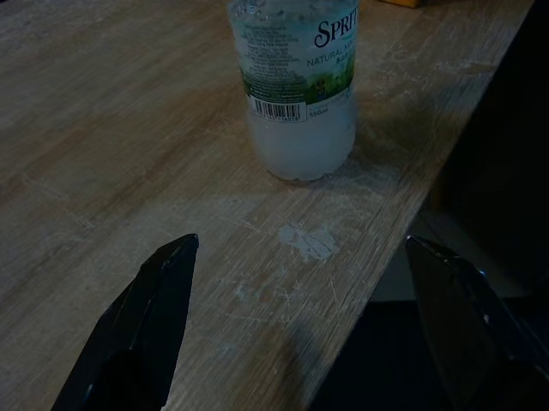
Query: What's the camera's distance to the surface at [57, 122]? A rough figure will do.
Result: about 0.29 m
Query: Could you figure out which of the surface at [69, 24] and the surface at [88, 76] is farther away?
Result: the surface at [69, 24]
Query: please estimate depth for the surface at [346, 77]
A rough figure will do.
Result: about 0.18 m
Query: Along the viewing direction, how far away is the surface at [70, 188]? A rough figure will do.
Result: about 0.24 m
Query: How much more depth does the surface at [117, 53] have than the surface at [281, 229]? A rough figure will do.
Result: about 0.16 m
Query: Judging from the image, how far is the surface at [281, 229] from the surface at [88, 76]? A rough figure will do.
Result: about 0.26 m
